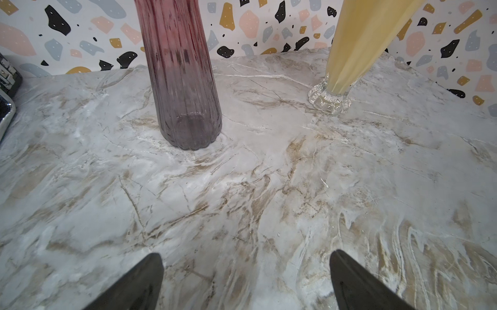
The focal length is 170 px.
claw tip to the purple vase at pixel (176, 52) distance (cm): 20.6
